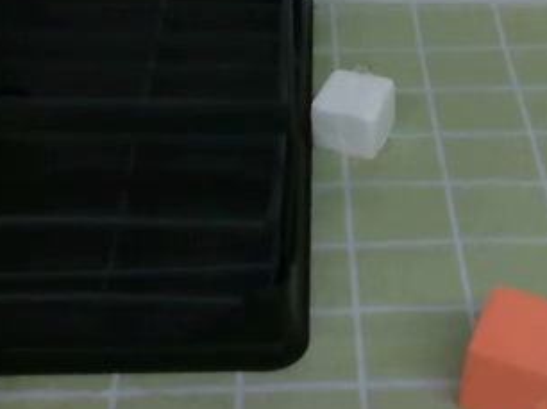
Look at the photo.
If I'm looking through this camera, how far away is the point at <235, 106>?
35.3 cm.
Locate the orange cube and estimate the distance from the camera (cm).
<521, 358>, 40.1 cm
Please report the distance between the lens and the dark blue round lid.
Not in view.
